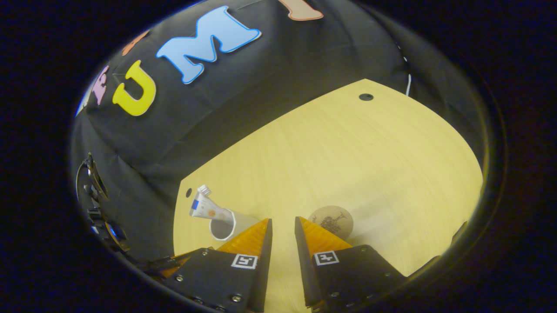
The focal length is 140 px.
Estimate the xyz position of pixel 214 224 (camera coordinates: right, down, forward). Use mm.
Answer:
(-125, 131, 262)

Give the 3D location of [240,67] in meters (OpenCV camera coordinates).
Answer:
(-0.116, -0.402, 0.368)

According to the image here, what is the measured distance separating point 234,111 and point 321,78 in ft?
1.248

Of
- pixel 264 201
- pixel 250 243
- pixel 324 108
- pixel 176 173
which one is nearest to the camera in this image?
pixel 250 243

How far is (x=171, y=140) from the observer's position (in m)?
0.598

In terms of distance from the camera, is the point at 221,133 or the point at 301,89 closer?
the point at 301,89

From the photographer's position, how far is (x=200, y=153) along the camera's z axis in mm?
707

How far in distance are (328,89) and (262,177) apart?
0.473 meters

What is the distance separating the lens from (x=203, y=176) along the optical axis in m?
0.663

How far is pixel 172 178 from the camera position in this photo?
74.6cm

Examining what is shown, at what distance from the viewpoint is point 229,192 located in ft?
1.539

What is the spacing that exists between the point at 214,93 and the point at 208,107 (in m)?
0.078

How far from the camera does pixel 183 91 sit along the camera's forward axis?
1.324 ft

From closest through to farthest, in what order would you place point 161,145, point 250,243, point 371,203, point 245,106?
1. point 250,243
2. point 371,203
3. point 245,106
4. point 161,145

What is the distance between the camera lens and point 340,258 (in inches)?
2.50

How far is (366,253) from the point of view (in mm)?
62

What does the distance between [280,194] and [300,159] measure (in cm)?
11.9

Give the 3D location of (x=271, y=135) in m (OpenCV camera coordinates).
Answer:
(-0.011, -0.145, 0.523)

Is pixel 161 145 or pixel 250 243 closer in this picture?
pixel 250 243

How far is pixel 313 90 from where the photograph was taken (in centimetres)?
47.4

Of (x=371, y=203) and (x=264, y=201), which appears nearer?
(x=371, y=203)

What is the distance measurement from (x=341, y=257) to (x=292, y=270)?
209 mm

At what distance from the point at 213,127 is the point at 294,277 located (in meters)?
0.664
